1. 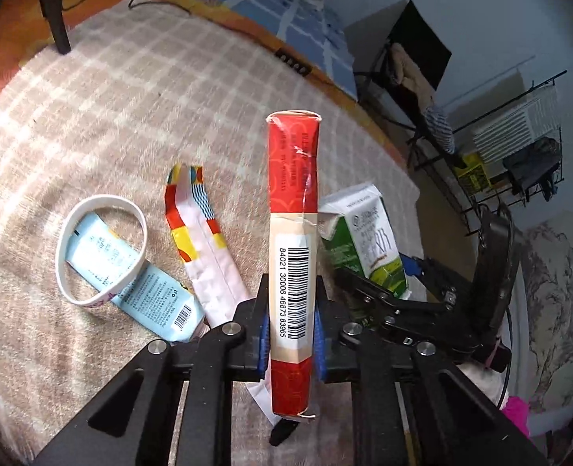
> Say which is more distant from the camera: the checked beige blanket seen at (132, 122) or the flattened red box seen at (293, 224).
The checked beige blanket.
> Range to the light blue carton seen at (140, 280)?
11.9 cm.
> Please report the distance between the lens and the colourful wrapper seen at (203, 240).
15.4 cm.
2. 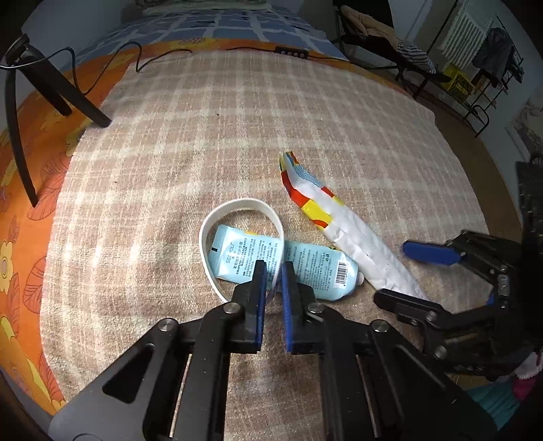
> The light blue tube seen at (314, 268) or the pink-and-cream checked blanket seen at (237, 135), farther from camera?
The pink-and-cream checked blanket.
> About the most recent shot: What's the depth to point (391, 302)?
11.8 cm.
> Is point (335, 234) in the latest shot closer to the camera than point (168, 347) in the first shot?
No.
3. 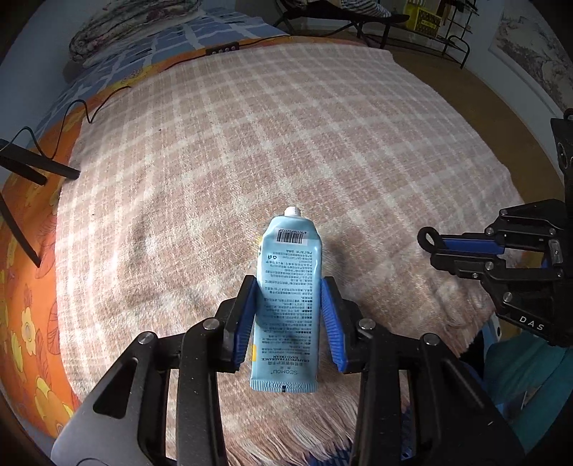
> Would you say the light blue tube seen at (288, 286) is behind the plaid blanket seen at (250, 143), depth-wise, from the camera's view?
No.
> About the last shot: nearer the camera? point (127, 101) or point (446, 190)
Point (446, 190).
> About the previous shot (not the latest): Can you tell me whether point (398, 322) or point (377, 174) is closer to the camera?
Point (398, 322).
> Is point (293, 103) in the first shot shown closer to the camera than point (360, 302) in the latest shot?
No.
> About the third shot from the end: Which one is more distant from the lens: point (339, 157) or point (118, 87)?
Point (339, 157).
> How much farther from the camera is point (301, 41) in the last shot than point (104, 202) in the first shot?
33.2 cm.
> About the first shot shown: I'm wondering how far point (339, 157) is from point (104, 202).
26.7 cm.
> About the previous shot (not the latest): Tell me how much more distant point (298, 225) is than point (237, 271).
2.6 cm.
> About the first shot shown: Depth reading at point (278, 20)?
42.0 cm.
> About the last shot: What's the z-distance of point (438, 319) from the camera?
17.3 cm.
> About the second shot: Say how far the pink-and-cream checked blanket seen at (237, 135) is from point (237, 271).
12.2 cm.
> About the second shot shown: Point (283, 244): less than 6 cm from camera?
No.
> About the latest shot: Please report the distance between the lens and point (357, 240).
20.3 cm.
